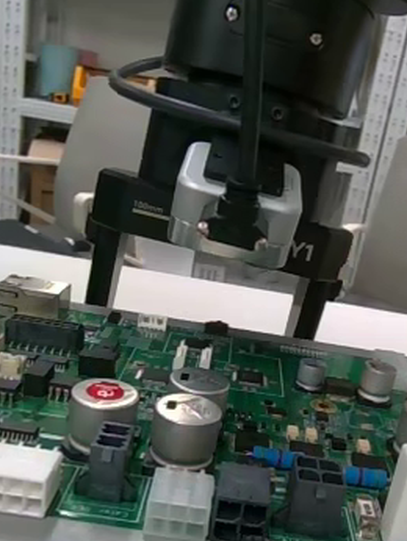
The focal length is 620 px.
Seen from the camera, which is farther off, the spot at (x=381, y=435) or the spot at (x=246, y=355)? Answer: the spot at (x=246, y=355)
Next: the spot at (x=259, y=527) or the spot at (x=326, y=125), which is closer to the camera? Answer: the spot at (x=259, y=527)
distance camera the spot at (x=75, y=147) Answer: 1939 mm
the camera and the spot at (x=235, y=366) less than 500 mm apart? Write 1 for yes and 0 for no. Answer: 1
